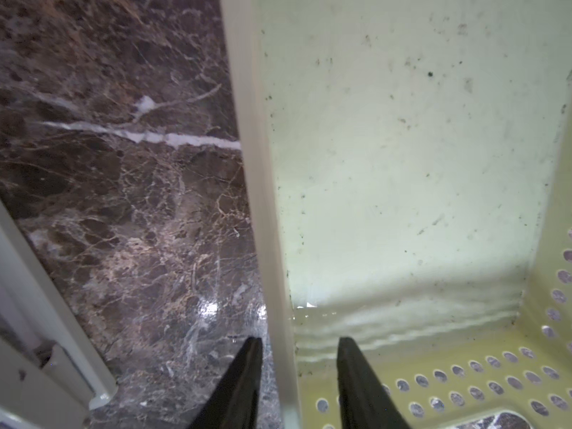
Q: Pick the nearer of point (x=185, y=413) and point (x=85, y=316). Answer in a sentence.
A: Comparing how far point (x=185, y=413) and point (x=85, y=316) are from the camera, the nearer is point (x=85, y=316).
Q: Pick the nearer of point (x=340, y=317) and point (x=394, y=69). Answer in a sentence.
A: Comparing how far point (x=340, y=317) and point (x=394, y=69) are from the camera, the nearer is point (x=394, y=69).
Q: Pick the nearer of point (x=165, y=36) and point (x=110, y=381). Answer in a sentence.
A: Comparing how far point (x=165, y=36) and point (x=110, y=381) are from the camera, the nearer is point (x=165, y=36).
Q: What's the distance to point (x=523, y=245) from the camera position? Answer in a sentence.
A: Point (x=523, y=245) appears at a camera distance of 16.8cm.
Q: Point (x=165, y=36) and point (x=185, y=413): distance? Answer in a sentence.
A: A straight line from point (x=165, y=36) to point (x=185, y=413) would be 22.3cm long.
